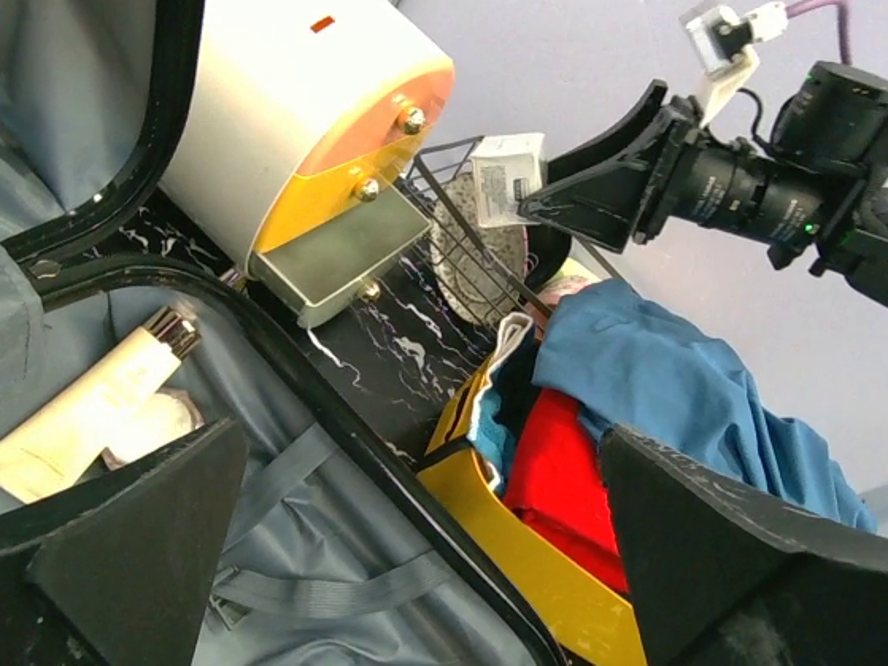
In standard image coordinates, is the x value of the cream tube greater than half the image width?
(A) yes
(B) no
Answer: (B) no
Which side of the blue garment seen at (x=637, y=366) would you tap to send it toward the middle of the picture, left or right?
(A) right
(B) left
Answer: (A) right
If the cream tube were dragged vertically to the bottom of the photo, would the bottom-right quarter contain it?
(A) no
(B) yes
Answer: (A) no
